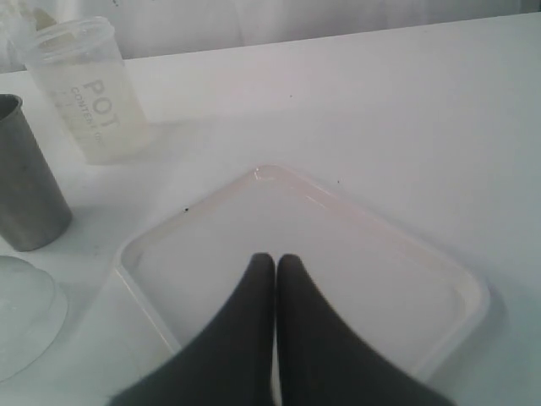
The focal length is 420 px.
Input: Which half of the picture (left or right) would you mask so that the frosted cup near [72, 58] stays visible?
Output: right
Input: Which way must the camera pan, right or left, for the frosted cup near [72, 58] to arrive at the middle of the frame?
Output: left
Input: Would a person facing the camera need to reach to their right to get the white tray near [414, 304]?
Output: no
